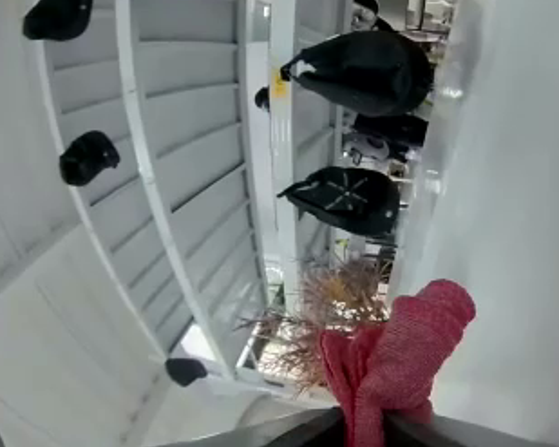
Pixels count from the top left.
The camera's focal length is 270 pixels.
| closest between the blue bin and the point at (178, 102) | Blue bin not found. |
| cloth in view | True. |
